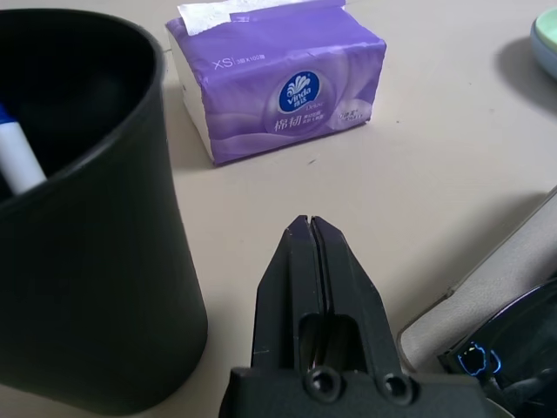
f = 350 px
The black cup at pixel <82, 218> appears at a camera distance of 0.054 meters.
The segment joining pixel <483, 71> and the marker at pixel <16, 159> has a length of 0.351 meters.
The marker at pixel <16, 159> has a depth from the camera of 0.098 meters.
